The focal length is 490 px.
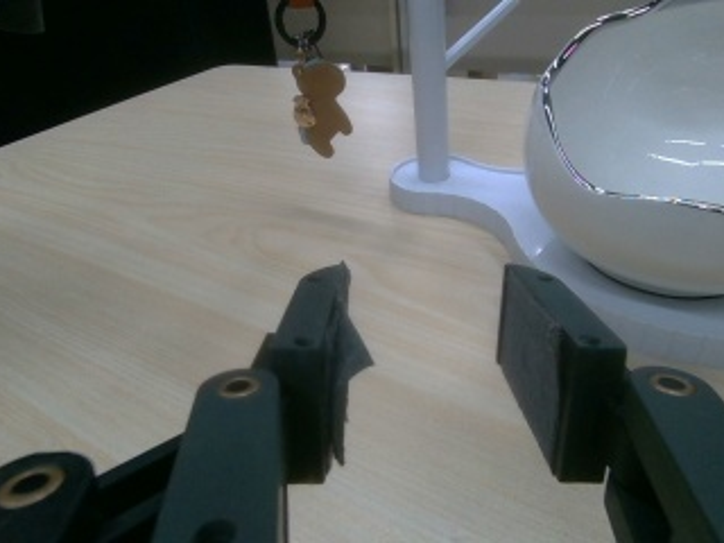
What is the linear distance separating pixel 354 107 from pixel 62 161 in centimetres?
27.2

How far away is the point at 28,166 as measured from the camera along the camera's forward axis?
45.2cm

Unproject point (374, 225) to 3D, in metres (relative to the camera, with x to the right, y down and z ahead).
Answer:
(0.008, -0.028, 0.300)

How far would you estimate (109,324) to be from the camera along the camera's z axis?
10.04 inches

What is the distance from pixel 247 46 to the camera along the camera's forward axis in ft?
3.700

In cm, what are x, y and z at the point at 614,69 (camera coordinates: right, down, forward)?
(11.4, -9.1, 21.7)

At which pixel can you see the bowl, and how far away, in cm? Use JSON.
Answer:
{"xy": [716, 145], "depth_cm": 21.9}

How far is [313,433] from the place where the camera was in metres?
0.076

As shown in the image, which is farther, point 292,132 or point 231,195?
point 292,132

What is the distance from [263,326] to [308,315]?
0.529ft

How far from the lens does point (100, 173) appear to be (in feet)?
1.383

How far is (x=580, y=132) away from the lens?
0.216m

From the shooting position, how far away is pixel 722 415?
61 mm

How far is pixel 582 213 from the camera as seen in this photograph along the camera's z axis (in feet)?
0.587

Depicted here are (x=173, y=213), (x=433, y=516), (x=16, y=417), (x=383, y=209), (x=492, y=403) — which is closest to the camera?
(x=433, y=516)

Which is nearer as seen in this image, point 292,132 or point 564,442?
point 564,442

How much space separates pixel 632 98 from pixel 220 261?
0.755ft

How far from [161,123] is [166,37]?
60.0cm
